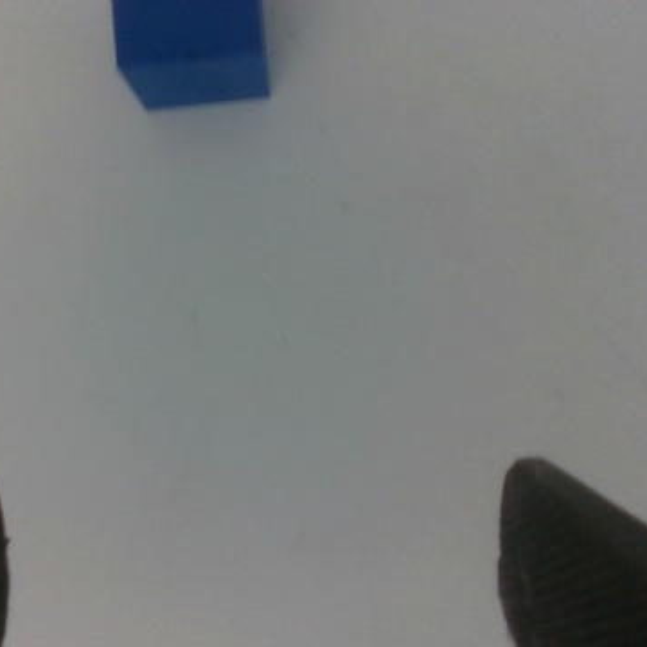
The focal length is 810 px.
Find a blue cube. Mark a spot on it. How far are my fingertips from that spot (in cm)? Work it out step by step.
Where the fingertips would meet: pixel (259, 535), depth ~ 11.9 cm
Blue cube: pixel (191, 51), depth ~ 27.7 cm
Ahead = object depth - fingertip depth = 27.7 - 11.9 = 15.8 cm
Right of the fingertips ~ -1.8 cm
Down from the fingertips ~ -12.4 cm
Straight-line distance = sqrt(ahead**2 + right**2 + down**2) = sqrt(15.8**2 + (-1.8)**2 + (-12.4)**2) = 20.2 cm
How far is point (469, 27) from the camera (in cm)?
32.0
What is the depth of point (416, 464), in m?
0.32
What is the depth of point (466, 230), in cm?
31.7
